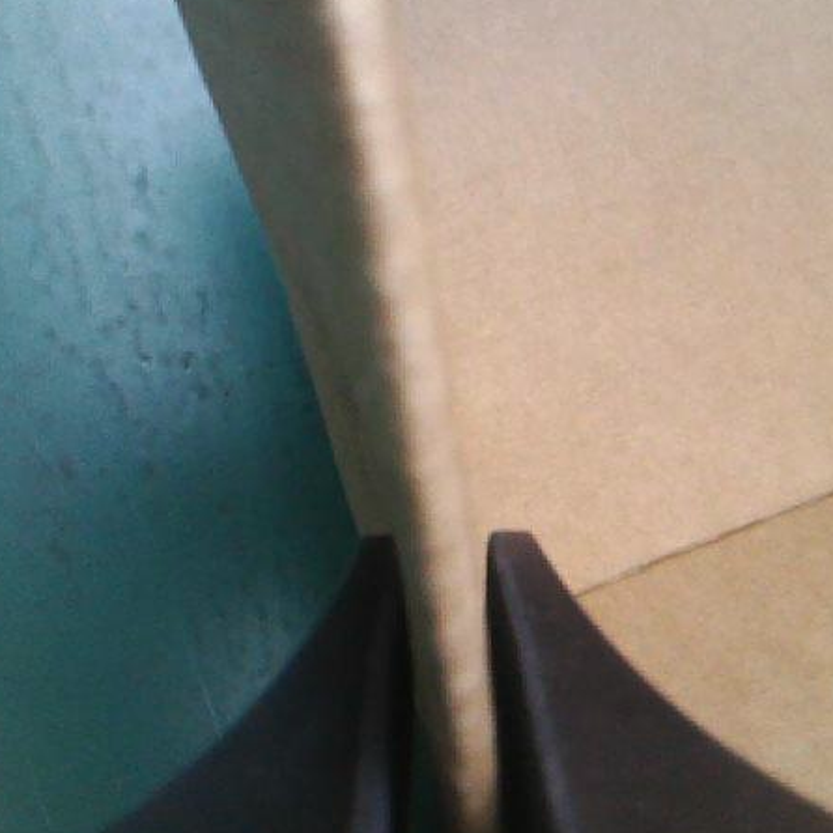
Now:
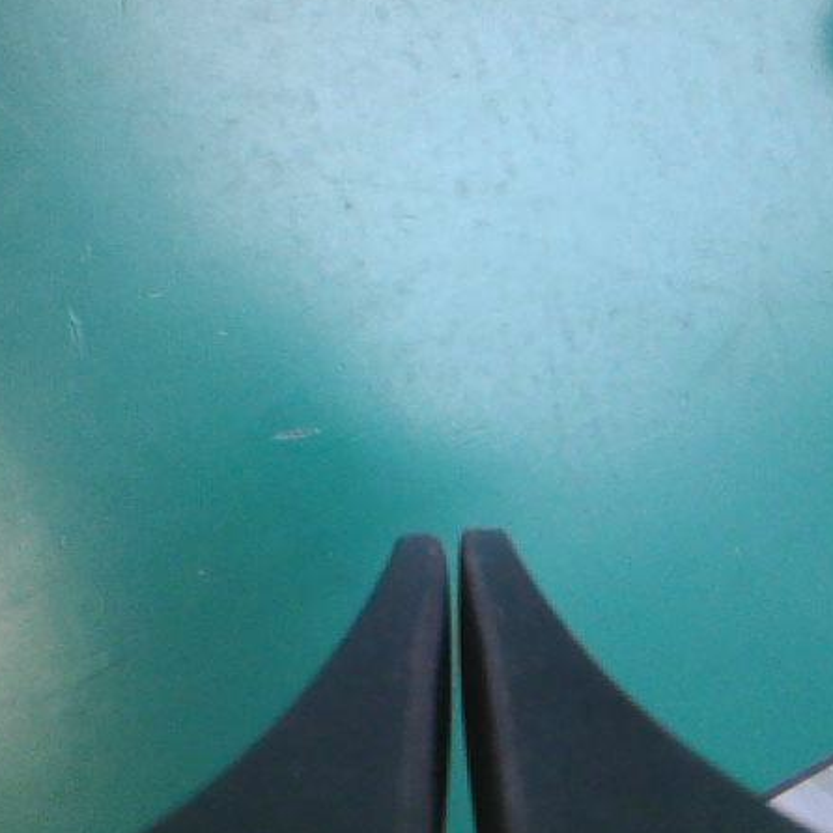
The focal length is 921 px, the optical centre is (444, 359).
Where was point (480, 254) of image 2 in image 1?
out of view
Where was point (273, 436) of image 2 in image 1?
out of view
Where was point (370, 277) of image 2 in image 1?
out of view
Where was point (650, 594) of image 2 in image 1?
out of view
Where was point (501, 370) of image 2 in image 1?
out of view
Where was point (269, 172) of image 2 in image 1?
out of view
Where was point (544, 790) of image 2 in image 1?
on the gripper
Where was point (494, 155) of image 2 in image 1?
out of view
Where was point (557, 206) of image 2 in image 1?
out of view
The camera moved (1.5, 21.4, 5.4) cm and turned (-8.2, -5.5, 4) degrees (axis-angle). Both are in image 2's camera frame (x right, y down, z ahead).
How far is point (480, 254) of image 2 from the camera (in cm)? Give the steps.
In image 1: out of view, so can't triangulate
Depth by eye ~ 20.4 cm
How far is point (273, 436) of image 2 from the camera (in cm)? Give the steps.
In image 1: out of view, so can't triangulate
Depth by eye ~ 19.8 cm
